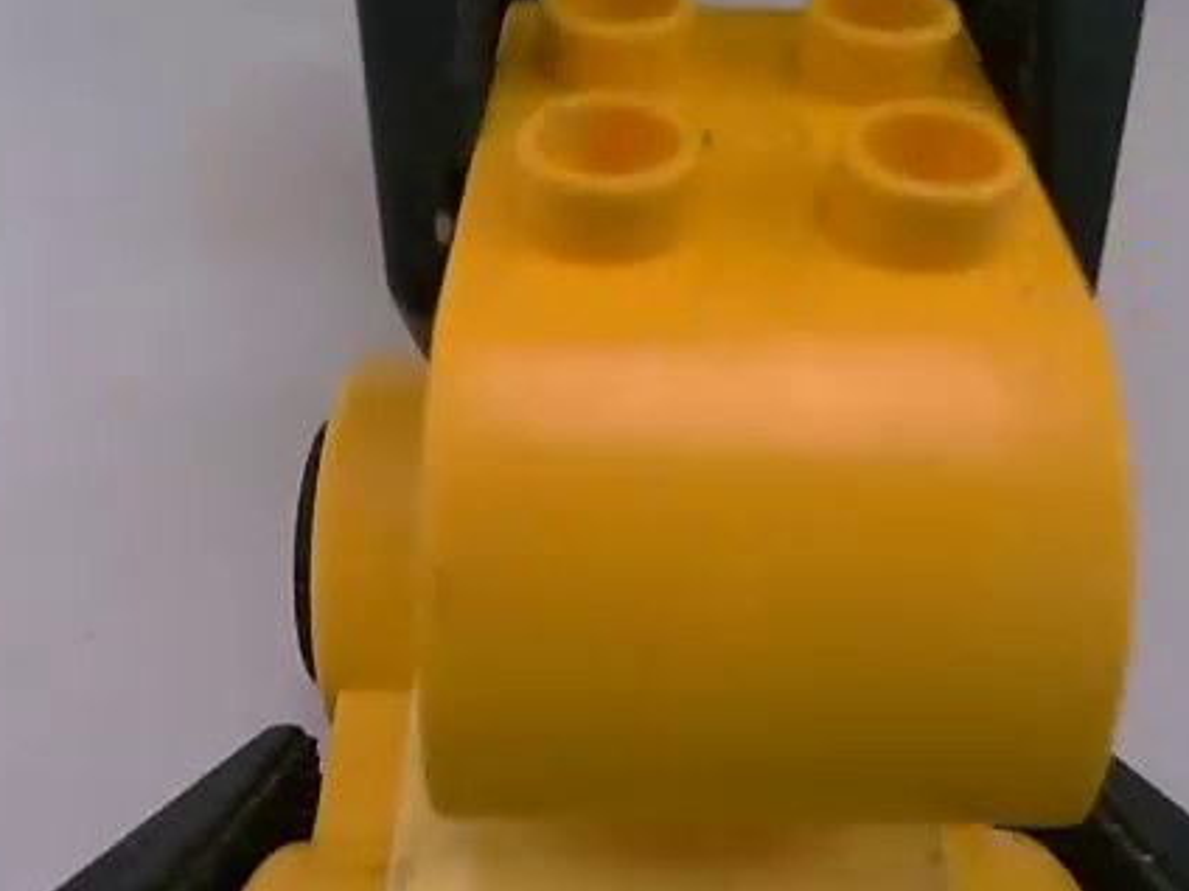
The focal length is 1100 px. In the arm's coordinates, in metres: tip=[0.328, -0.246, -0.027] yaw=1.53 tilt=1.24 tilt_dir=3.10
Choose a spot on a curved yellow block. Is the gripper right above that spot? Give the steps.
Curved yellow block: pixel (778, 578)
Spot straight below the gripper: (663, 782)
Error right in the picture ≈ 0.006 m
Error up in the picture ≈ -0.014 m (measured parallel to the ground, though from here the point appears above the landing spot)
Picture right, in the arm's axes = (cos(yaw), sin(yaw)) = (cos(1.53), sin(1.53)) = (0.041, 0.999)
Picture up, in the arm's axes = (-sin(yaw), cos(yaw)) = (-0.999, 0.041)
Move = error right * picture right + error up * picture up = 0.006 * (0.041, 0.999) + (-0.014) * (-0.999, 0.041) = (0.014, 0.005) m
Goal = tip + move = (0.328, -0.246) + (0.014, 0.005) = (0.342, -0.241) m
Distance to move = sqrt(0.014^2 + 0.005^2) = 0.015 m
Lined up (within 0.02 m)? 0.015 < 0.02, so yes
